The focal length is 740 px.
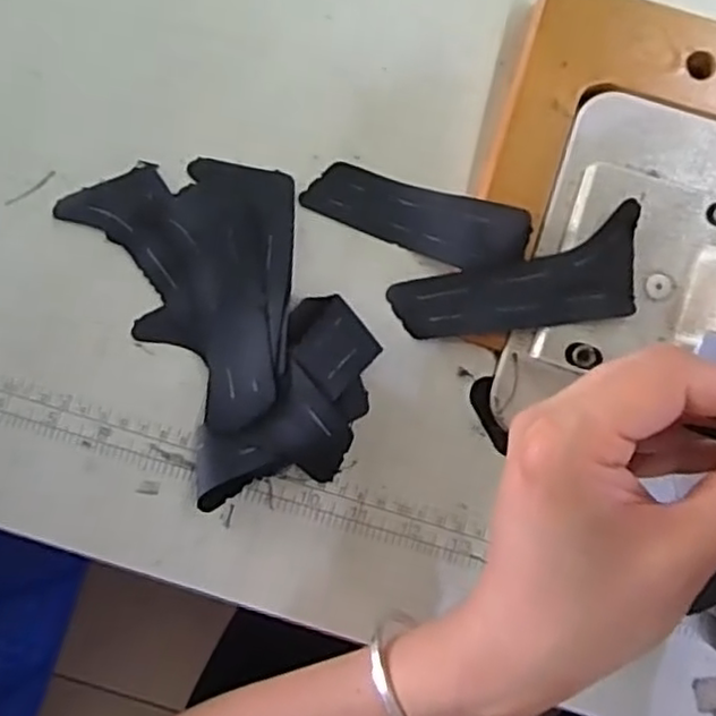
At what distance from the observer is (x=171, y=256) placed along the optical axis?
14.60 inches

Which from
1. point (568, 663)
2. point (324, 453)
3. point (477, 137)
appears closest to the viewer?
point (568, 663)

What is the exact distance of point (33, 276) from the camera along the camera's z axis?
0.368m

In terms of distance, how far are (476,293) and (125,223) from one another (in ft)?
0.588

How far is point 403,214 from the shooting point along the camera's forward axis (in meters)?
0.378

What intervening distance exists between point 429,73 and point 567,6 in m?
0.074

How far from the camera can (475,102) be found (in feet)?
1.286

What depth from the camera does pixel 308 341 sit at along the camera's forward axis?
357 mm

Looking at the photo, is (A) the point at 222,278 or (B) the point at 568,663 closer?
(B) the point at 568,663

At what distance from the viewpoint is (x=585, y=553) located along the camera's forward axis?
0.217m

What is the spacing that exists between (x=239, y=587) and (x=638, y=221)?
25.7 centimetres

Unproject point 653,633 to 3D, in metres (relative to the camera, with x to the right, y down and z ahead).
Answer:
(0.089, 0.083, 0.224)

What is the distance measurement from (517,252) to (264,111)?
150mm

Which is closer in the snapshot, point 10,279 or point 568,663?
point 568,663

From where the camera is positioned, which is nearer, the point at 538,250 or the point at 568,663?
the point at 568,663

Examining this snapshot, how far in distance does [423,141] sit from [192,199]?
0.404 ft

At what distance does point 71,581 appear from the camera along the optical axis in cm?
101.3

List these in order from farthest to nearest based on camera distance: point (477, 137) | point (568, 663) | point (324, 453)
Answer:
1. point (477, 137)
2. point (324, 453)
3. point (568, 663)

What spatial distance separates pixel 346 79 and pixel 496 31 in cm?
8.6

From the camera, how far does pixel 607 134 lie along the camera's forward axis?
14.48 inches

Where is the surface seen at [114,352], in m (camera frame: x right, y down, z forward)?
(-0.119, -0.003, 0.364)

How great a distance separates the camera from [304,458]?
1.144ft

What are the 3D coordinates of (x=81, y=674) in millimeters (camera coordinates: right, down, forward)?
(-397, 454, 1064)
